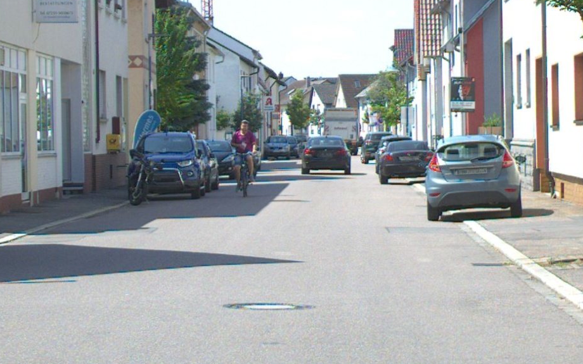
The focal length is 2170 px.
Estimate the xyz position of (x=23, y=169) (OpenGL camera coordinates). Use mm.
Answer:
(-5231, 244, -42498)

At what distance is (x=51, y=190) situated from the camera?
46362 millimetres

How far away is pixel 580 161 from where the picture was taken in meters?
43.7

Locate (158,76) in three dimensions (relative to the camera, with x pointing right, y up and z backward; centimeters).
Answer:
(-445, 353, -7297)

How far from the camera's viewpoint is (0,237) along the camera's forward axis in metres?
32.7

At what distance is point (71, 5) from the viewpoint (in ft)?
153

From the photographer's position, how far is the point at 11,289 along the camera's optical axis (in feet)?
70.3

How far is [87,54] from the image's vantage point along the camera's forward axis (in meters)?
52.8

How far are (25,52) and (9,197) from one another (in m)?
4.01

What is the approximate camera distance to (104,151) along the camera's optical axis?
2199 inches

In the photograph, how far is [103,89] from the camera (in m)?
55.8

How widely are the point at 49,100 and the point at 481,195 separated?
1241 cm

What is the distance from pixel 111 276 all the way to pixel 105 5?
1353 inches

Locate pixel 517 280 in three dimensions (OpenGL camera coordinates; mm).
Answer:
(2392, -1039, -22932)

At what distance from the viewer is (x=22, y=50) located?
1682 inches

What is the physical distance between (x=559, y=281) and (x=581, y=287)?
143 centimetres

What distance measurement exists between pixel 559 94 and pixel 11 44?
14978 mm
